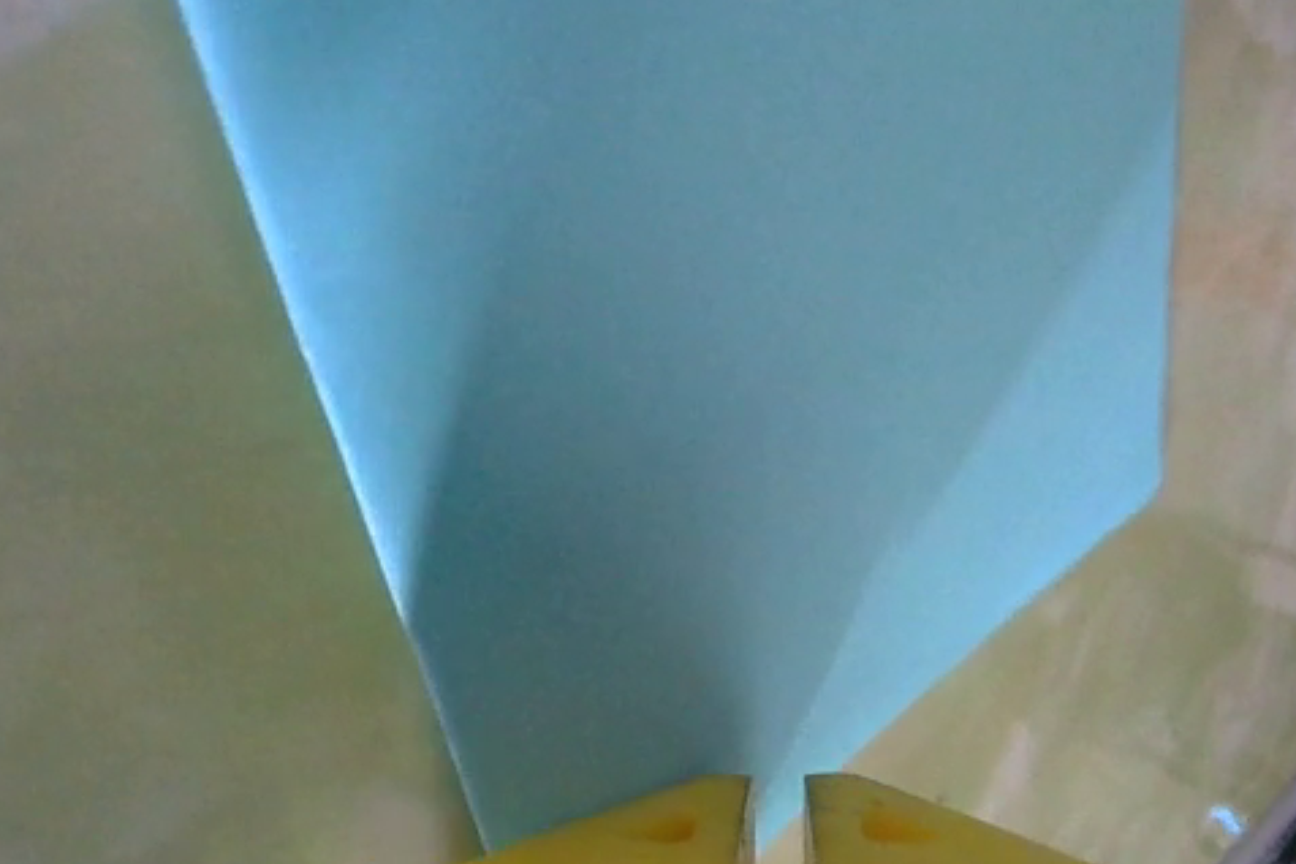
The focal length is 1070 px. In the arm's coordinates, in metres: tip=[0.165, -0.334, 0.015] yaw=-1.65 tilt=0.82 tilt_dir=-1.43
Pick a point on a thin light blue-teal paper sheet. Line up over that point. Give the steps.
Thin light blue-teal paper sheet: pixel (702, 129)
Where the gripper would land: (750, 742)
Offset right in the image ≈ -0.005 m
Offset up in the image ≈ 0.055 m
Image right, in the arm's axes = (cos(yaw), sin(yaw)) = (cos(-1.65), sin(-1.65)) = (-0.079, -0.997)
Image up, in the arm's axes = (-sin(yaw), cos(yaw)) = (0.997, -0.079)
Move = offset right × image right + offset up × image up = -0.005 × (-0.079, -0.997) + 0.055 × (0.997, -0.079) = (0.055, 0.001) m
Target = tip + move = (0.165, -0.334) + (0.055, 0.001) = (0.220, -0.333) m
Length of the move = √(0.055² + 0.001²) = 0.055 m
Lined up before moving (within 0.02 m)? 0.055 ≥ 0.02, so no
